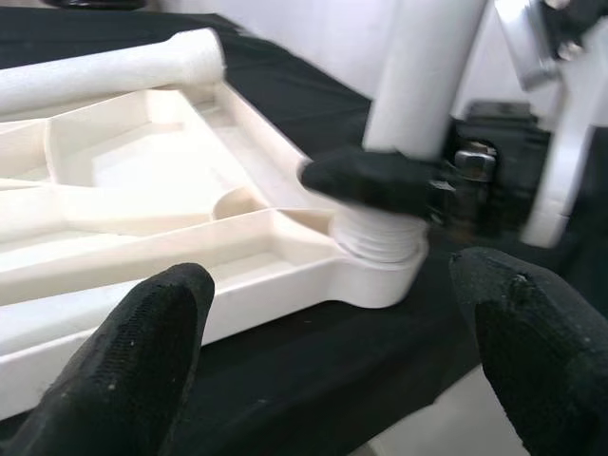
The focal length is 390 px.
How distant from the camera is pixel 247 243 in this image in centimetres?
22.6

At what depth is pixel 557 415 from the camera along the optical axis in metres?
0.062

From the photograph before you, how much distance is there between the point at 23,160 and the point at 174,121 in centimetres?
12.7

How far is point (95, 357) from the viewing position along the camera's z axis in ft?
0.201

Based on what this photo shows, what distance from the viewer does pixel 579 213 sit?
0.468 ft

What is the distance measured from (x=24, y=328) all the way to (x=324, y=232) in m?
0.150

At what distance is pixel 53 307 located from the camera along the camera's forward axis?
163 millimetres

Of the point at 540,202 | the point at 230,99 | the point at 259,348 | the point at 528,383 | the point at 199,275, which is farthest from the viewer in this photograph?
the point at 230,99

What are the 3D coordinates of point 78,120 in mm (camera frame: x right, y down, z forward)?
(-193, -91, 319)

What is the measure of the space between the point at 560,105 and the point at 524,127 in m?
0.013

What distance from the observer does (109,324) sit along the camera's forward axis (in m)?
0.068

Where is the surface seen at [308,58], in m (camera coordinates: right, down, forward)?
(0.002, -0.280, 0.625)

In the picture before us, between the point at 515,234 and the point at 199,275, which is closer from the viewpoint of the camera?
the point at 199,275

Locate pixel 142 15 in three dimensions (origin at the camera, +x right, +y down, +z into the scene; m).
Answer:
(-0.319, -0.411, 0.729)

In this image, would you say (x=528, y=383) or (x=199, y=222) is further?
(x=199, y=222)

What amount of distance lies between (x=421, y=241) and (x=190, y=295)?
0.509 ft

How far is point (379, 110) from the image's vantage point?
172 mm

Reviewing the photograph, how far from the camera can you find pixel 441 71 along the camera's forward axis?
0.499 feet

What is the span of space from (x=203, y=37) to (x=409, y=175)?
309mm

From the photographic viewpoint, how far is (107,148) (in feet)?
1.030

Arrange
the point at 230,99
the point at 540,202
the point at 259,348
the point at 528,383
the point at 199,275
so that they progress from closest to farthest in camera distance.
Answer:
the point at 528,383 → the point at 199,275 → the point at 540,202 → the point at 259,348 → the point at 230,99

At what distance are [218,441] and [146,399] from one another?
4.65 inches

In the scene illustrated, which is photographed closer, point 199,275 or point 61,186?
point 199,275
